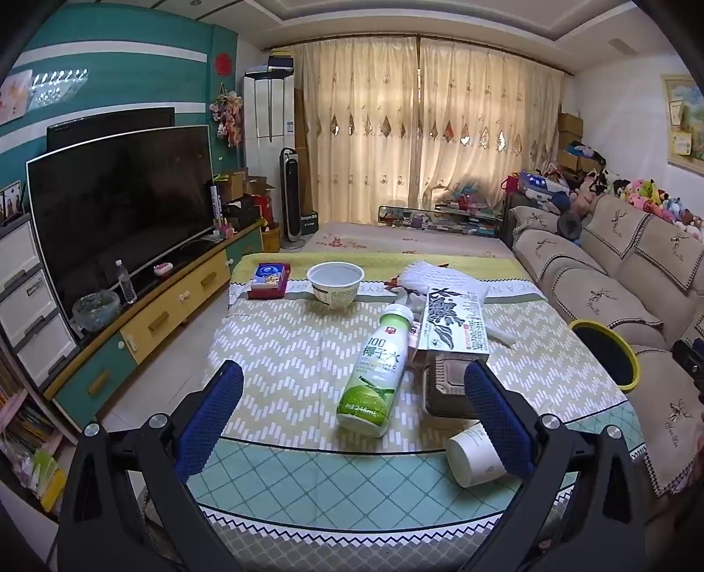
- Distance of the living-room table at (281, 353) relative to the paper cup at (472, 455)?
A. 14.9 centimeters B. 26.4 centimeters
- B
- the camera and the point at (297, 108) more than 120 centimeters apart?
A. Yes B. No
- A
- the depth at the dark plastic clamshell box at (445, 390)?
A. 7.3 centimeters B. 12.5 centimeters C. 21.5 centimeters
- C
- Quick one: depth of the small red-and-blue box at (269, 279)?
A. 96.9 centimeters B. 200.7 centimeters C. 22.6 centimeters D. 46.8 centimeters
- D
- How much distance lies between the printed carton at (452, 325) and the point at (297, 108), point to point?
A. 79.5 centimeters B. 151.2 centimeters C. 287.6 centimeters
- C
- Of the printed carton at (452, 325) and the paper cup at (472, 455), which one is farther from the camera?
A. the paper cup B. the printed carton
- B
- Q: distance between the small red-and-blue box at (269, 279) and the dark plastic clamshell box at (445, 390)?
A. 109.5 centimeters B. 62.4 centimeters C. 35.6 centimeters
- C
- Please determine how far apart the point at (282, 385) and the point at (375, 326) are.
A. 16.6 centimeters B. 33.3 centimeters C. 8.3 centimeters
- A
